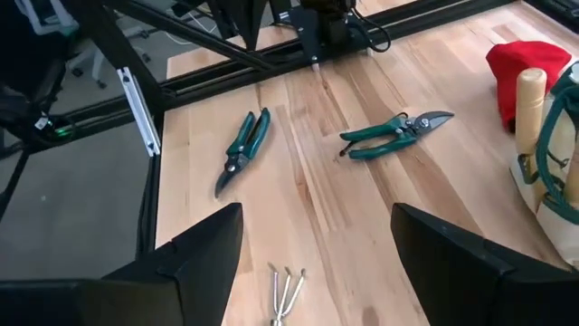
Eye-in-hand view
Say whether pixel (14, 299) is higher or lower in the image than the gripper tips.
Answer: lower
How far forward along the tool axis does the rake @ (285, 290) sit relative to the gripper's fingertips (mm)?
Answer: 169
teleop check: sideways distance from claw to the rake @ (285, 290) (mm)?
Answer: 22 left
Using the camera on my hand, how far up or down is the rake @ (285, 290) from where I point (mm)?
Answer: 200 down
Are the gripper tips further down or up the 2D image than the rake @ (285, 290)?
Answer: up
